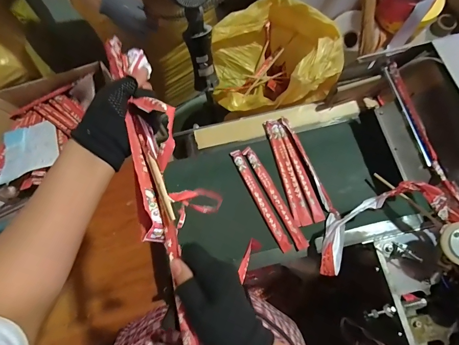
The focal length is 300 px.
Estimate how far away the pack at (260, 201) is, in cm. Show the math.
Opposite edges: (233, 151), (288, 251)
Actual size ~ 30.5 cm
Size in the image = sqrt((288 - 233)**2 + (251 - 151)**2) = 114 px
Distance from the camera = focal length * actual size / size in the image = 300 * 30.5 / 114 = 80.3 cm
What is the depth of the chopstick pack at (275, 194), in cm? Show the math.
Opposite edges: (246, 147), (304, 248)
Actual size ~ 31.3 cm
Size in the image = sqrt((304 - 246)**2 + (248 - 147)**2) = 116 px
Distance from the camera = focal length * actual size / size in the image = 300 * 31.3 / 116 = 80.9 cm
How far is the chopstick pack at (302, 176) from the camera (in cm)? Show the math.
Opposite edges: (281, 119), (320, 222)
Actual size ~ 30.3 cm
Size in the image = sqrt((320 - 281)**2 + (222 - 119)**2) = 110 px
Distance from the camera = focal length * actual size / size in the image = 300 * 30.3 / 110 = 82.6 cm
